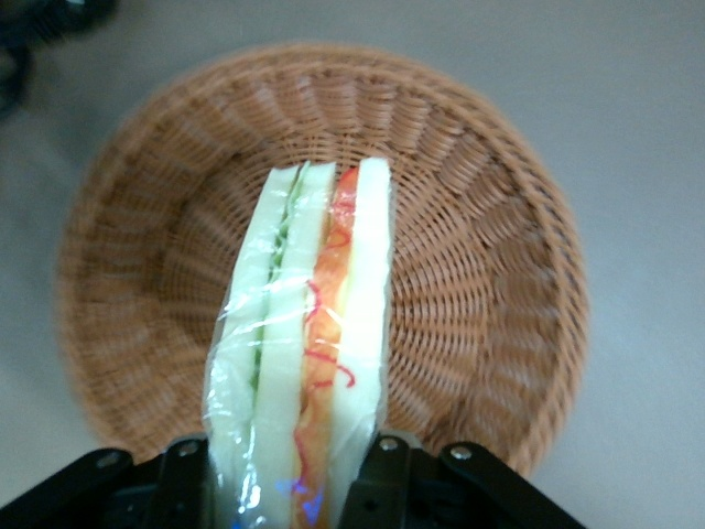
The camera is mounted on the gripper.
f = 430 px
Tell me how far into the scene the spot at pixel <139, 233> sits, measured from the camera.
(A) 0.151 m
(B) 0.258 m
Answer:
B
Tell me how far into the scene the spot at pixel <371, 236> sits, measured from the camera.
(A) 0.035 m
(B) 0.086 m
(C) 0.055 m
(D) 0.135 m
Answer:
D
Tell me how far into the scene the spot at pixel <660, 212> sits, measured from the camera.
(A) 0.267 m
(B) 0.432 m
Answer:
A
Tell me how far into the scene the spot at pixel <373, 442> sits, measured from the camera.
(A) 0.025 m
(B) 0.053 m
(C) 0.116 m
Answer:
C
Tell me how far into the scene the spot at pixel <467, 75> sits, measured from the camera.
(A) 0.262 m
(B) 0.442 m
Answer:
A
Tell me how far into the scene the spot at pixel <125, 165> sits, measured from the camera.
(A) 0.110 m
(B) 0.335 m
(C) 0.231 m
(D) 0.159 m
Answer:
C
